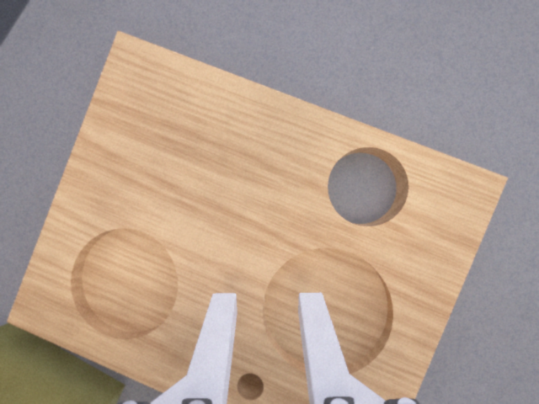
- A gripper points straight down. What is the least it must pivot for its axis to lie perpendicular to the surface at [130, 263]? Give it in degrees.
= 0
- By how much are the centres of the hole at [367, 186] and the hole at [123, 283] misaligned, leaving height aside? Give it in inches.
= 4
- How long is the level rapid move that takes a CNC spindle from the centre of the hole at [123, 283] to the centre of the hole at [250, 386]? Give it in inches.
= 3
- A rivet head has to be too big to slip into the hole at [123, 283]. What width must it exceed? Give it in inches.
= 2
